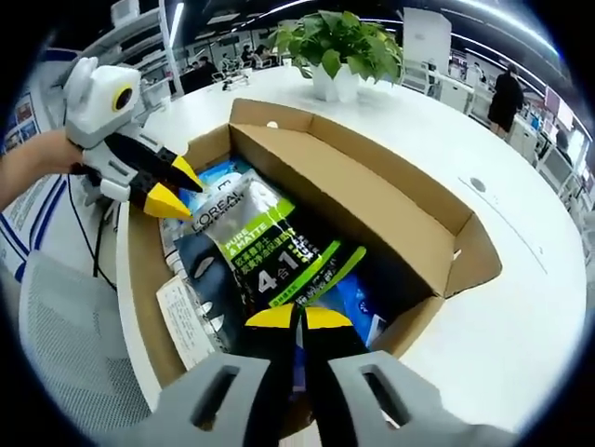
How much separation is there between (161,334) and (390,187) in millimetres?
277

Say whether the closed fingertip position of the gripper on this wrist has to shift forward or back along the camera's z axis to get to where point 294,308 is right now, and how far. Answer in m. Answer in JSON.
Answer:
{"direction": "back", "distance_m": 0.019}

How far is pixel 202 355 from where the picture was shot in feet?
0.294

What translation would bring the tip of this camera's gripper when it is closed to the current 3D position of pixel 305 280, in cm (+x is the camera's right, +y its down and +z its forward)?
(-0.6, -1.4, 0.3)

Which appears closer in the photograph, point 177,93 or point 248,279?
point 248,279

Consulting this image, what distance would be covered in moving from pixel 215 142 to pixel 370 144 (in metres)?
0.215

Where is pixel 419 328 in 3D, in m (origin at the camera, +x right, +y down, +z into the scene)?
(0.059, 0.052, 0.071)

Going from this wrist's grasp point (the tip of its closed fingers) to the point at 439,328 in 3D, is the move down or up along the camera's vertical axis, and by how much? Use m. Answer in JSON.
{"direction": "down", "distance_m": 0.051}

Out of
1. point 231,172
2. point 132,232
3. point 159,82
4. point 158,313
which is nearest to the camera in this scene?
point 158,313

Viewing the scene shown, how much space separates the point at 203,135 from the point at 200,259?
16.5 cm

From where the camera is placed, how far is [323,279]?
12.7 cm

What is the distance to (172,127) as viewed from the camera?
1.830 ft

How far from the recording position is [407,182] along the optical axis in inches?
8.64

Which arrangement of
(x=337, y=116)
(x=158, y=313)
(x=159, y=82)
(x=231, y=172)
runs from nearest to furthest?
(x=158, y=313) → (x=231, y=172) → (x=337, y=116) → (x=159, y=82)

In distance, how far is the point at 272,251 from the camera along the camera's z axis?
0.145 meters

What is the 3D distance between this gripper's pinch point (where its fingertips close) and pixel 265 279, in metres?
0.038

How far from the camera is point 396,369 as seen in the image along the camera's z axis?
0.044 meters

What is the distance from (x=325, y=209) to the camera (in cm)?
14.0

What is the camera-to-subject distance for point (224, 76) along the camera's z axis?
390.4cm

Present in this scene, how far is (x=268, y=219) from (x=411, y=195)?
18.1cm

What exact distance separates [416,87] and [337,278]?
331.6 centimetres

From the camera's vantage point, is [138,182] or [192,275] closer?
[138,182]

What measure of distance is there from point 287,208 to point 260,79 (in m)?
1.105

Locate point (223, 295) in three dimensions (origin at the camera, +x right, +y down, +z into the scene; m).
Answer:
(-0.057, 0.058, 0.135)

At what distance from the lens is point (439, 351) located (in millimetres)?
119

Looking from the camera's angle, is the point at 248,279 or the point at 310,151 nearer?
the point at 248,279

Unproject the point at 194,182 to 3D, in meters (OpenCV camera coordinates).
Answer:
(-0.114, -0.042, 0.192)
